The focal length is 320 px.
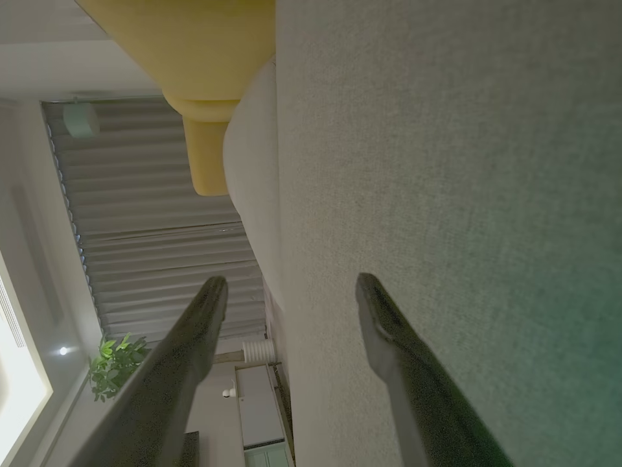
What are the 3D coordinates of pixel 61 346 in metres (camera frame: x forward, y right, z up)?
(3.193, -2.759, -1.234)

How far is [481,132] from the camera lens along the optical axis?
10.2cm

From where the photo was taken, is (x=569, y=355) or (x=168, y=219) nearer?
(x=569, y=355)

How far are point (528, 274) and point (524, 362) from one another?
26mm

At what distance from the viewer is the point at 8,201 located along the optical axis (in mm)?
2690

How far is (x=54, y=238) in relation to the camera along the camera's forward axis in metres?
3.208

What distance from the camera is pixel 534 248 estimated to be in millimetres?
89

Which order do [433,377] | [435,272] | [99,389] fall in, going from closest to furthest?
[433,377]
[435,272]
[99,389]

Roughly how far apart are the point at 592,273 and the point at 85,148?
3.995 metres

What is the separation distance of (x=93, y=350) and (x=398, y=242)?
465.6 centimetres

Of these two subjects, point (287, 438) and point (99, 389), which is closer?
point (287, 438)

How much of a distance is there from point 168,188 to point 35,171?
128.7cm

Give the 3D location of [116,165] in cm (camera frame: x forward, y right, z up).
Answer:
(327.2, -205.1, 72.6)

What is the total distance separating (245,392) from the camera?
2.741 meters

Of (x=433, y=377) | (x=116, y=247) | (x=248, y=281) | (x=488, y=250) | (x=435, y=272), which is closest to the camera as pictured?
(x=433, y=377)

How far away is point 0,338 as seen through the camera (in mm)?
2426

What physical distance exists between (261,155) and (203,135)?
88.16 inches

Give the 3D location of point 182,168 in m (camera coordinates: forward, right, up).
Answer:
(3.465, -1.413, 0.707)

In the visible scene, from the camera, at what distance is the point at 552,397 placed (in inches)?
3.41

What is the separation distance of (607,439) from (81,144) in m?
4.004

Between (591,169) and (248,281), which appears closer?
(591,169)

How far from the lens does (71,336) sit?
11.219ft

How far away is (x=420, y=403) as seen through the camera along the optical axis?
62 millimetres
